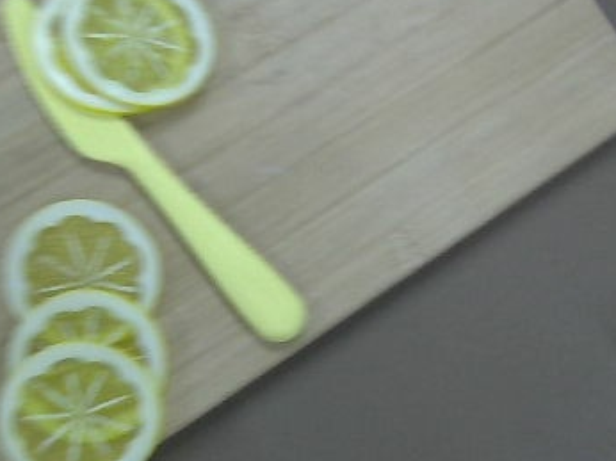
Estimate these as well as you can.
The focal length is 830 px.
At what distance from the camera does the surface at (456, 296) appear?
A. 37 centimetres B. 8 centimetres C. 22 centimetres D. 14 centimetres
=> A. 37 centimetres
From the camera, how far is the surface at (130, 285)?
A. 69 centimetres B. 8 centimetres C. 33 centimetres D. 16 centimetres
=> C. 33 centimetres
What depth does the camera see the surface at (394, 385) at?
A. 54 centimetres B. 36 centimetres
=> B. 36 centimetres
